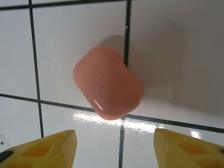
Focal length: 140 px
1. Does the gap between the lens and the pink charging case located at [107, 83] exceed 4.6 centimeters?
Yes
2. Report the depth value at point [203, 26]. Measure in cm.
I'd estimate 9.7 centimeters.
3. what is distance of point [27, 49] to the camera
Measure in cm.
Approximately 14.9 centimeters.
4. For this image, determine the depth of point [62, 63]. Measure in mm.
Somewhere near 139 millimeters.
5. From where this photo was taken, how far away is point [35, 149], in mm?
About 70 millimeters from the camera.
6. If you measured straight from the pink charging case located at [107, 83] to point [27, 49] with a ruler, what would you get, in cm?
It comes to 10.5 centimeters.
